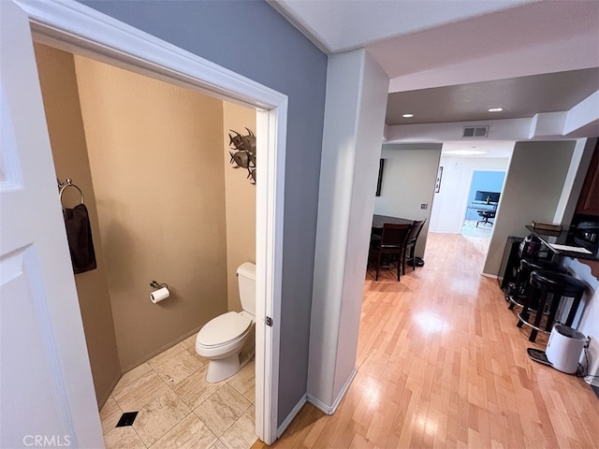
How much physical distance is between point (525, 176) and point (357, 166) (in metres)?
3.77

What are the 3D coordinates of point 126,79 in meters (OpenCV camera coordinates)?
(-1.14, -0.95, 1.60)

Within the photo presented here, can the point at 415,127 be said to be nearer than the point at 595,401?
No

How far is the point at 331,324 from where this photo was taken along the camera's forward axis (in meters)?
1.50

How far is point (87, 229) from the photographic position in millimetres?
1353

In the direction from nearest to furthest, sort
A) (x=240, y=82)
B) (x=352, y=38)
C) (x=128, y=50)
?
(x=128, y=50), (x=240, y=82), (x=352, y=38)

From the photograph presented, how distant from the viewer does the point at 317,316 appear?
1.54 m

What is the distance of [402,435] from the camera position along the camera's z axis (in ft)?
5.09

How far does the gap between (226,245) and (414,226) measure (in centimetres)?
280

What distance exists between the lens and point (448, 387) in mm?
1911

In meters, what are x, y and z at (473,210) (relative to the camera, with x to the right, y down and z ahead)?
(6.62, -0.52, 9.25)

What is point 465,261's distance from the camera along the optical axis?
4.79 meters

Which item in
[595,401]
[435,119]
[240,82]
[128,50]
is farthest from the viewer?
[435,119]

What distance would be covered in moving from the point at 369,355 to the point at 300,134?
2052mm

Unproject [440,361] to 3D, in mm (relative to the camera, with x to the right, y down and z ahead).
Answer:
(1268, 1235, 2184)

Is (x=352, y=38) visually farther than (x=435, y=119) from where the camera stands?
No

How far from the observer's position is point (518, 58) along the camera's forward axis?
1.20 meters

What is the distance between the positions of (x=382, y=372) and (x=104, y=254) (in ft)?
7.63

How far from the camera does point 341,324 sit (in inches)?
59.4

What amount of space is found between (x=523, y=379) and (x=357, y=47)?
2815mm

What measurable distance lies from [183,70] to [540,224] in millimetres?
4342

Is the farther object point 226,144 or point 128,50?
point 226,144

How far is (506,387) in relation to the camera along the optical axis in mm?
1944
